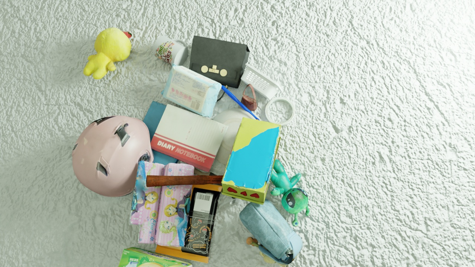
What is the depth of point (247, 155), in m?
0.893
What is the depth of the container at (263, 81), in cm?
105.5
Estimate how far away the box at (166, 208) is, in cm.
95.5
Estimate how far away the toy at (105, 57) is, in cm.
114.2
